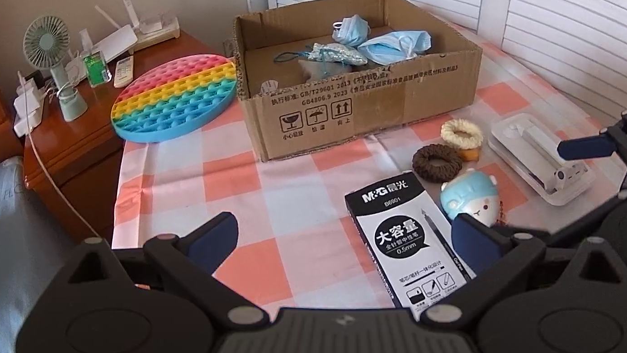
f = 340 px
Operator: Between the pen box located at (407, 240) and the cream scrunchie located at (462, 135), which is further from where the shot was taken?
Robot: the cream scrunchie
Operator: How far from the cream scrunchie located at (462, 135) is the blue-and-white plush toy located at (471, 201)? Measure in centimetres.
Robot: 12.8 cm
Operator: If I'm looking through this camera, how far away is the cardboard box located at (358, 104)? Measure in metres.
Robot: 0.321 m
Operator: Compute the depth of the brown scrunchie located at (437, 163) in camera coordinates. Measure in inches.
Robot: 12.5 in
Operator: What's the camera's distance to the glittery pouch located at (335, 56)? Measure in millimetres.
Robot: 404 mm
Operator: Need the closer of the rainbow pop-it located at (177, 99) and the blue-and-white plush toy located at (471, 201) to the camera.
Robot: the blue-and-white plush toy
